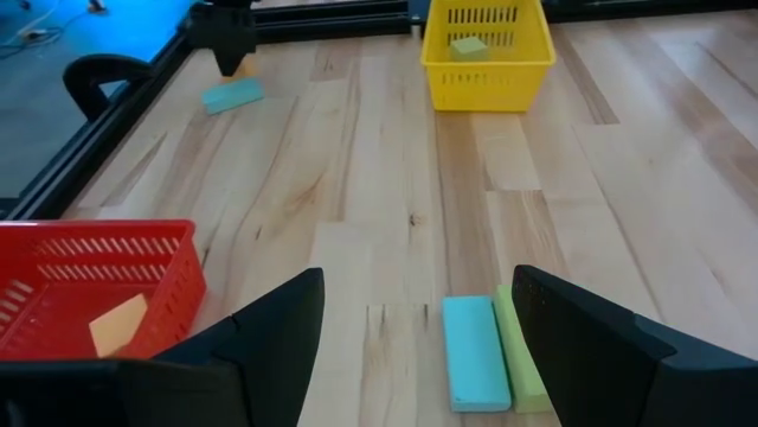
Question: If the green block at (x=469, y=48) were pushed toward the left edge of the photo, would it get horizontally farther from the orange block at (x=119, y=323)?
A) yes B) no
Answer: B

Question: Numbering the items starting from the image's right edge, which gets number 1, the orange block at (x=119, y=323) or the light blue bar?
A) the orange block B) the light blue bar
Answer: B

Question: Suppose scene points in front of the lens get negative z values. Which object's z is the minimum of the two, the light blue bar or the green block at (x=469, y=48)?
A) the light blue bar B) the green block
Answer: B

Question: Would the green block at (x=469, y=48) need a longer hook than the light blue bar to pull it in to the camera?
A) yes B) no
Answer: A

